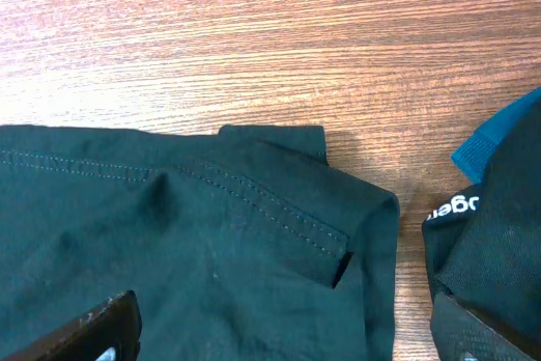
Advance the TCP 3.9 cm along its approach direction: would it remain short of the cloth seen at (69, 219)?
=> yes
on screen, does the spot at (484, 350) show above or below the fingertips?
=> below
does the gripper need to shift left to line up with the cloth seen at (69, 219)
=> yes
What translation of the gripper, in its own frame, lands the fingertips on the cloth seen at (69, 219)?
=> 13.0 cm to the left, 2.7 cm down and 9.6 cm forward
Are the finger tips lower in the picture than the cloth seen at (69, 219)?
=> yes
